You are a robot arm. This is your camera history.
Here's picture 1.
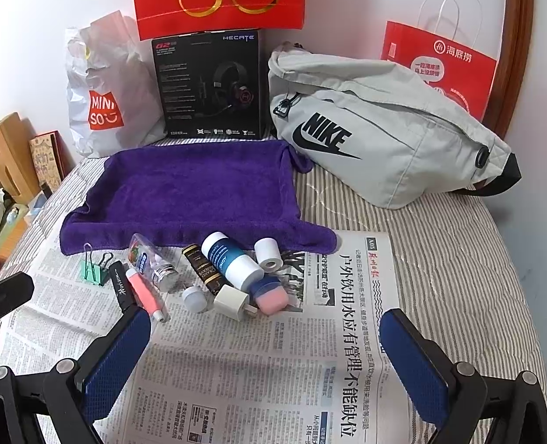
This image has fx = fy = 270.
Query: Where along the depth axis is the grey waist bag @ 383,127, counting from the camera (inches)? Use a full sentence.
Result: Seen from the camera, the grey waist bag @ 383,127 lies at a depth of 13.2 inches.
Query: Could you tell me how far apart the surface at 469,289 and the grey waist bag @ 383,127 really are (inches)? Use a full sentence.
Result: distance from the surface at 469,289 to the grey waist bag @ 383,127 is roughly 10.1 inches
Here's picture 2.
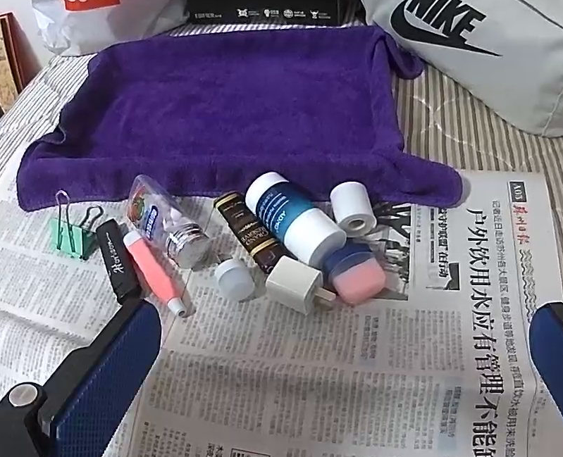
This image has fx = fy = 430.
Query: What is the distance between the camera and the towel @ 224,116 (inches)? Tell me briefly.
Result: From the lens, the towel @ 224,116 is about 16.3 inches away.
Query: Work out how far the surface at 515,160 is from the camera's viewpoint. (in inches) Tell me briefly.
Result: The depth of the surface at 515,160 is 13.4 inches.
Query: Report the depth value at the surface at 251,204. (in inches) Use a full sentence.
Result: From the lens, the surface at 251,204 is about 12.6 inches away.
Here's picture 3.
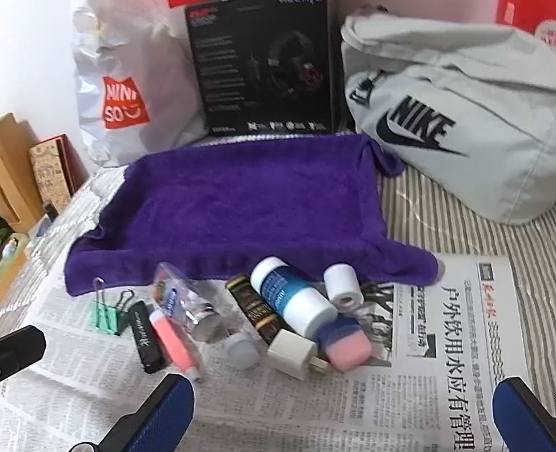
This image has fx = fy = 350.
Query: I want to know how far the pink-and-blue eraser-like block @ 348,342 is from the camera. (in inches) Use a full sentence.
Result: In camera coordinates, the pink-and-blue eraser-like block @ 348,342 has a depth of 9.8 inches.
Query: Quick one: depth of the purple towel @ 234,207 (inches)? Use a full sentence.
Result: The estimated depth of the purple towel @ 234,207 from the camera is 16.4 inches.
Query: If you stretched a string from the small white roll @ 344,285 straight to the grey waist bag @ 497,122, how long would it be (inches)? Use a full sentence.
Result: The 3D distance between the small white roll @ 344,285 and the grey waist bag @ 497,122 comes to 8.8 inches.
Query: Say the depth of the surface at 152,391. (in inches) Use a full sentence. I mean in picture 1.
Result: As far as I can tell, the surface at 152,391 is 8.0 inches from the camera.
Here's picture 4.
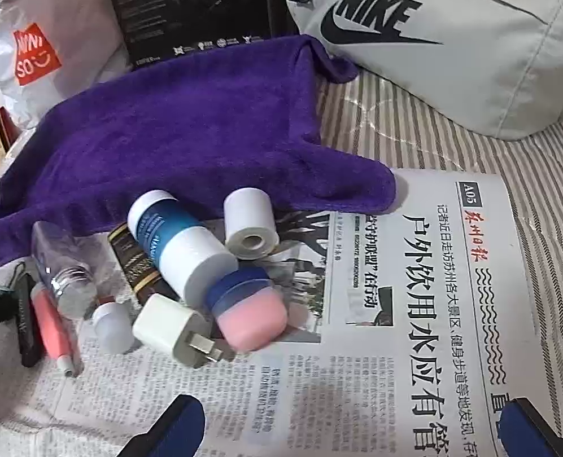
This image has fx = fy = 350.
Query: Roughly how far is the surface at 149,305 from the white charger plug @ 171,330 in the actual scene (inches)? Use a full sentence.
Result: A string stretched from the surface at 149,305 to the white charger plug @ 171,330 would measure 0.8 inches.
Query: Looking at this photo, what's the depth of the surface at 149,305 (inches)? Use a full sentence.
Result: Looking through the camera, the surface at 149,305 is about 6.4 inches away.
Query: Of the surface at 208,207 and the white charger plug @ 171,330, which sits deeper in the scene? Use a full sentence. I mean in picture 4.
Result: Given the surface at 208,207 and the white charger plug @ 171,330, the farther one from the lens is the surface at 208,207.
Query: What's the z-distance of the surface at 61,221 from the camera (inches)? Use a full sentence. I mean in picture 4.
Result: Along the camera's viewing axis, the surface at 61,221 is 9.1 inches out.
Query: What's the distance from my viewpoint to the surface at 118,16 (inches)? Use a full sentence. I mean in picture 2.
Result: The surface at 118,16 has a depth from the camera of 19.1 inches.
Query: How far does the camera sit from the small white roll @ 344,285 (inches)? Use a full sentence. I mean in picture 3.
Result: The camera sees the small white roll @ 344,285 at a depth of 11.0 inches.
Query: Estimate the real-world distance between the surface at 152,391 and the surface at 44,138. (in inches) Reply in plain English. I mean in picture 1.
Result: Straight-line distance, the surface at 152,391 to the surface at 44,138: 35.4 inches.
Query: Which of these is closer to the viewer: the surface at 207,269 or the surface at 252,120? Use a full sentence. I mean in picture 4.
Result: Between the surface at 252,120 and the surface at 207,269, the nearer to the camera turns out to be the surface at 207,269.
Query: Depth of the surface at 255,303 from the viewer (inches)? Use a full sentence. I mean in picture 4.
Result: From the lens, the surface at 255,303 is about 6.4 inches away.
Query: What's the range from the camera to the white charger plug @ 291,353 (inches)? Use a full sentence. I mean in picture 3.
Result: The z-distance from the camera to the white charger plug @ 291,353 is 9.5 inches.
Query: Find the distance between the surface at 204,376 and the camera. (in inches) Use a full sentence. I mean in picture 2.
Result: In camera coordinates, the surface at 204,376 has a depth of 10.3 inches.
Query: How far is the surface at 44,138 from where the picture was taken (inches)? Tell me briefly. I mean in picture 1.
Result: The surface at 44,138 is at a depth of 24.7 inches.
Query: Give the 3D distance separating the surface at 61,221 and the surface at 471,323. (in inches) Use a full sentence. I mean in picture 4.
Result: The surface at 61,221 and the surface at 471,323 sit about 11.3 inches from each other.
